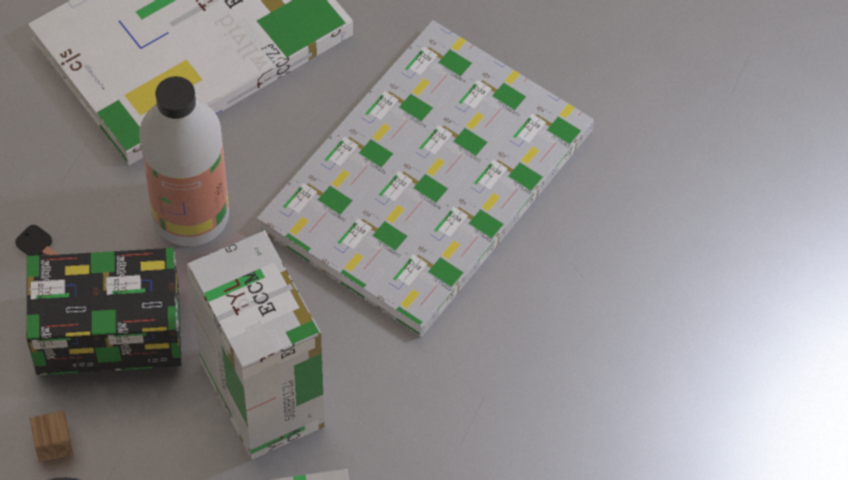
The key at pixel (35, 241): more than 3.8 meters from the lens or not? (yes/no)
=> No
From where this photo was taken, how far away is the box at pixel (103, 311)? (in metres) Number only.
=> 1.9
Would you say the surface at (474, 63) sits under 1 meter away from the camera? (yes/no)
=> No
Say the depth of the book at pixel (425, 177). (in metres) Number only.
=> 2.0
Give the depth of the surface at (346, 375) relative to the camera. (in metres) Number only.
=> 1.9
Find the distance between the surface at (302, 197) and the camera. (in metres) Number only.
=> 2.0
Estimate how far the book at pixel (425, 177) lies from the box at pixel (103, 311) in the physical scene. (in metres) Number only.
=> 0.3
